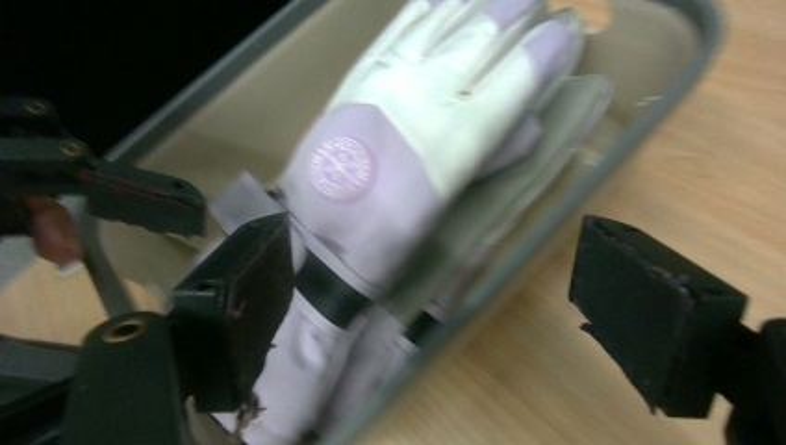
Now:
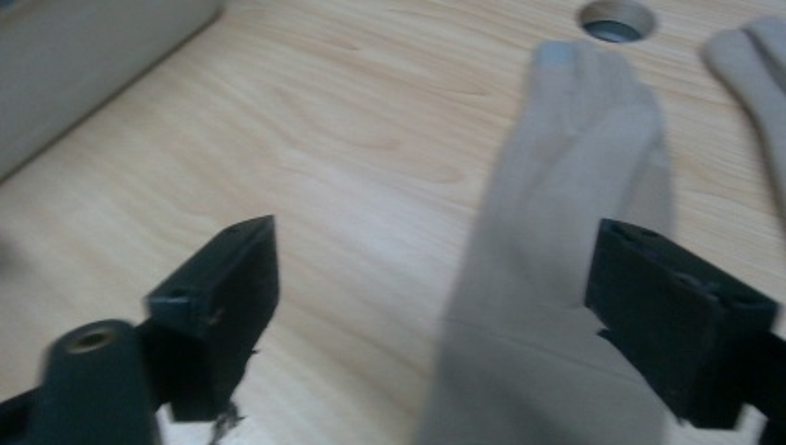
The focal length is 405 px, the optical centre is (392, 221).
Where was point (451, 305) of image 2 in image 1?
out of view
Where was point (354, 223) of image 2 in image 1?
out of view
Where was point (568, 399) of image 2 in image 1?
out of view
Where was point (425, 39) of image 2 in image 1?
out of view
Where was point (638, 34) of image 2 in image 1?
out of view
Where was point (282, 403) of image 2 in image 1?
out of view
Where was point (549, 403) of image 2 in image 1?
out of view
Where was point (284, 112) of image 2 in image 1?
out of view
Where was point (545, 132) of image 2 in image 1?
out of view
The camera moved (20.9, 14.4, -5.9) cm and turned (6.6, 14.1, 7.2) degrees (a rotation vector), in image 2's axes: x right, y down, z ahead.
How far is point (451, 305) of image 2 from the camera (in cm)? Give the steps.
Match in image 1: out of view, so can't triangulate
Depth ≈ 18.0 cm
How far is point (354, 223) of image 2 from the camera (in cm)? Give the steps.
Match in image 1: out of view, so can't triangulate
Depth ≈ 20.7 cm
